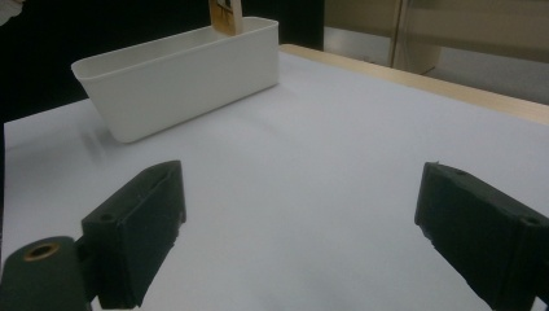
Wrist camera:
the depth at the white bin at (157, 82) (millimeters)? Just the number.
344
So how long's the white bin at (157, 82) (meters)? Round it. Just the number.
0.25
